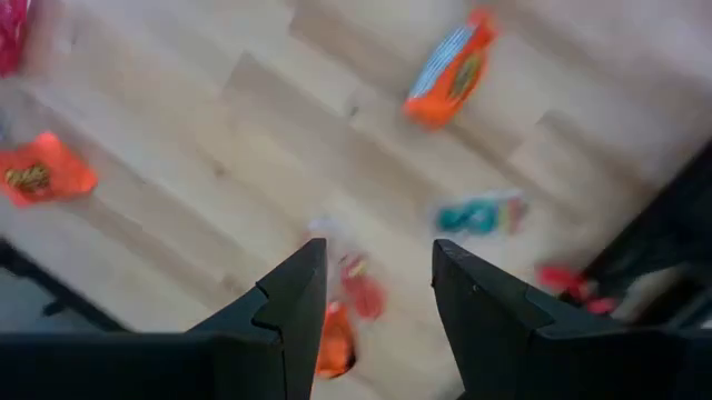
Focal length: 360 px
1. Check which of the spot at pixel column 363, row 83 and the spot at pixel column 20, row 325 is farther from the camera. Reply in plain English.
It's the spot at pixel column 20, row 325.
2. Compute the depth of the spot at pixel column 611, row 308 in camera coordinates. Use cm. Reply in plain English.
Maybe 24.9 cm.
3. What's the additional depth of the spot at pixel column 349, row 208 compared with the spot at pixel column 229, row 356, in cm? Reply in plain English.
Roughly 23.9 cm.
4. How distant is the spot at pixel column 349, row 208 from the spot at pixel column 342, row 128, in cm? Reply in plain English.
Roughly 6.1 cm in a straight line.
5. depth from camera for the spot at pixel column 342, row 128
Use cm. Reply in plain English.
About 26.8 cm from the camera.
